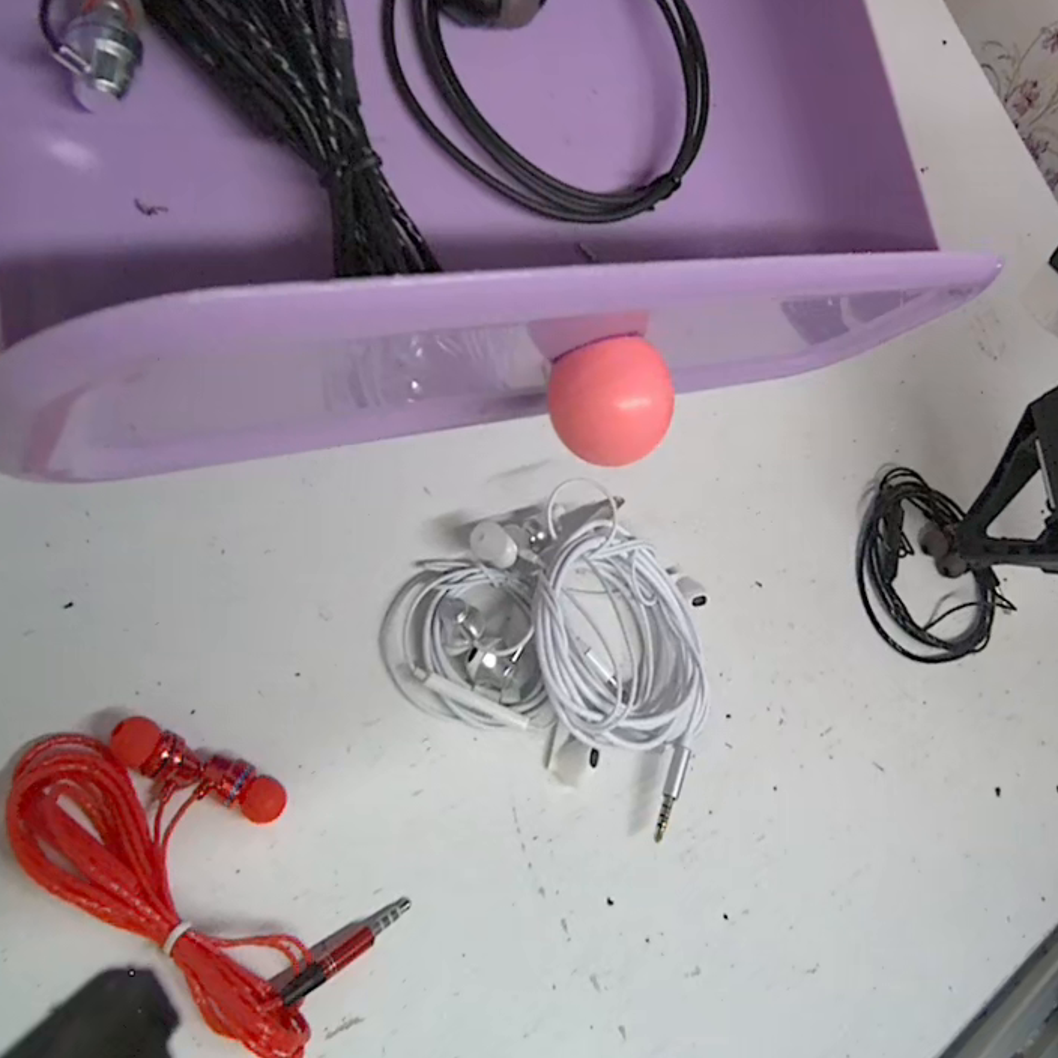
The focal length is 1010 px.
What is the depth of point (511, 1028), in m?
0.297
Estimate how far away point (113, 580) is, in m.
0.287
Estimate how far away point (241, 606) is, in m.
0.303
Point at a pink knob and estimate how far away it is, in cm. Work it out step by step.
Location: (615, 400)
Opposite edges: (551, 418), (674, 387)
Size in the image = sqrt((674 - 551)**2 + (418 - 387)**2) = 127 px
Real size ~ 2.3 cm
Depth = focal length * real size / size in the image = 1010 * 2.3 / 127 = 18.3 cm
